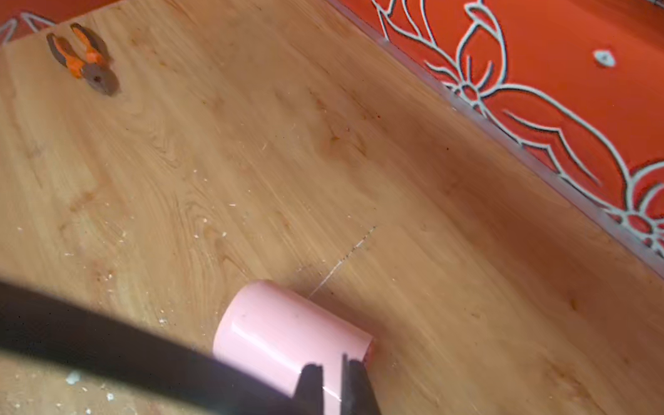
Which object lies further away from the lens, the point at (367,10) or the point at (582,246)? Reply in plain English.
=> As for the point at (367,10) and the point at (582,246), the farther away is the point at (367,10).
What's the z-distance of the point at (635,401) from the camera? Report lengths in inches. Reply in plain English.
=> Seen from the camera, the point at (635,401) lies at a depth of 13.7 inches.
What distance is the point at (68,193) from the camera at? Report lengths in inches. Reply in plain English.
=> The camera sees the point at (68,193) at a depth of 16.2 inches.
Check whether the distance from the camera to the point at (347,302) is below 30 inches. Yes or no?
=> Yes.
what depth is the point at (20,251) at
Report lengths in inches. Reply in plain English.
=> In camera coordinates, the point at (20,251) has a depth of 15.1 inches.
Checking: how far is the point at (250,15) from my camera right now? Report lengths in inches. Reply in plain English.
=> By my estimate, the point at (250,15) is 20.1 inches from the camera.
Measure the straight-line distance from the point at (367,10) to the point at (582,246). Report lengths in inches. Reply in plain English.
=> The actual distance between the point at (367,10) and the point at (582,246) is close to 15.1 inches.
